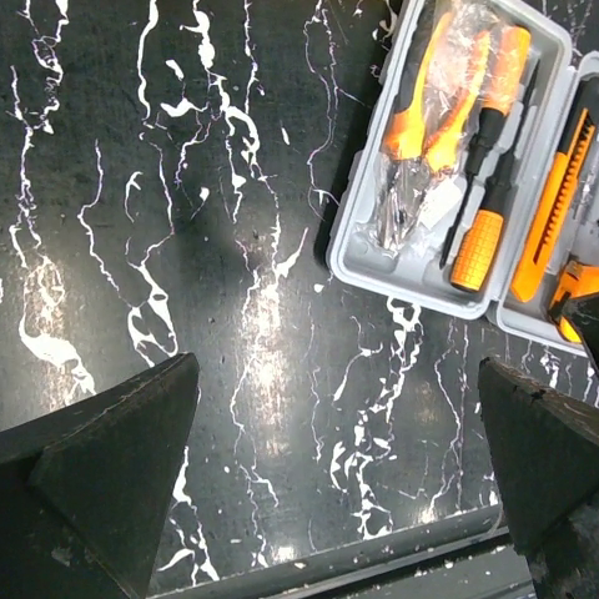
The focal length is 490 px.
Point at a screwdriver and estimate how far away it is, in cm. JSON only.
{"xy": [516, 40], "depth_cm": 30.2}
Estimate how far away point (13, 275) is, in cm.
25.6
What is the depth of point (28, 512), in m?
0.069
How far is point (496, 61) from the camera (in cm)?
30.1
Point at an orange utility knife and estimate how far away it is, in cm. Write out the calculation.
Location: (590, 99)
Edge pixels: (522, 301), (597, 78)
Size in the image = √((597 - 522)² + (301 - 78)²) = 235 px
Real size ≈ 16.3 cm
Distance = focal length × real size / size in the image = 490 × 16.3 / 235 = 34.0 cm
